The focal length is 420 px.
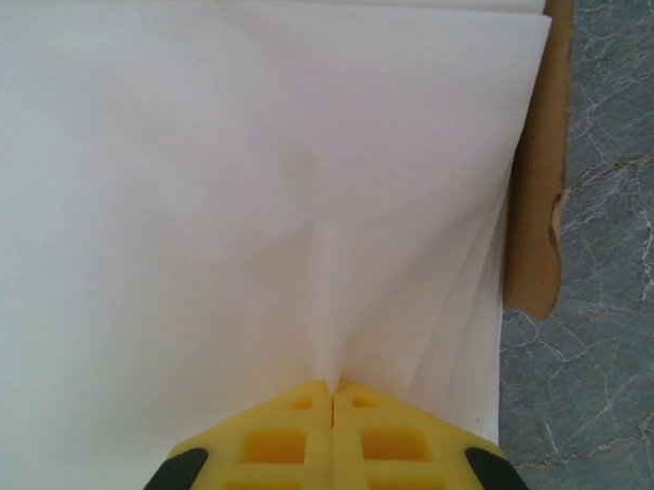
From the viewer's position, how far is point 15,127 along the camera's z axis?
9.0 centimetres

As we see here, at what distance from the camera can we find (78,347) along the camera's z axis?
9.3 centimetres

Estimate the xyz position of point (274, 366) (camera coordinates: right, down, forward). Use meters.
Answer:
(-0.012, 0.027, 0.093)

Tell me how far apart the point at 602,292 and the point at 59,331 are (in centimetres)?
14.3

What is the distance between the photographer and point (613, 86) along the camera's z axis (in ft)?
0.39

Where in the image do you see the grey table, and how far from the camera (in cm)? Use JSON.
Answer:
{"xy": [608, 258], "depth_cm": 12.0}

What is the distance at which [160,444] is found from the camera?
97 mm

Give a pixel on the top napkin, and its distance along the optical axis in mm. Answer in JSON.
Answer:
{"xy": [254, 182], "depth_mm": 87}

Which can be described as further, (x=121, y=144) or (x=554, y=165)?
(x=121, y=144)

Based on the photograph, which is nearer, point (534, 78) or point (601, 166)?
point (534, 78)

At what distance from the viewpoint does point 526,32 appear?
73 millimetres

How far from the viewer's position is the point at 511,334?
0.407 feet

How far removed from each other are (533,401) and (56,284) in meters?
0.13

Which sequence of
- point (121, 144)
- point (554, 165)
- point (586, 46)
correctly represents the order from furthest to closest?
point (586, 46), point (121, 144), point (554, 165)

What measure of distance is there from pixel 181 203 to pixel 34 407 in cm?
5.8

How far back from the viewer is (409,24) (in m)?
0.08

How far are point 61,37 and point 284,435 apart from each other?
0.09 m

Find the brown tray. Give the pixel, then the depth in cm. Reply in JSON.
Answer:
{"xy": [531, 203], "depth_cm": 7.7}

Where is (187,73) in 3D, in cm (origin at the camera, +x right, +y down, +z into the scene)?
(-2.9, -3.5, 8.6)

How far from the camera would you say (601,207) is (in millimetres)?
119
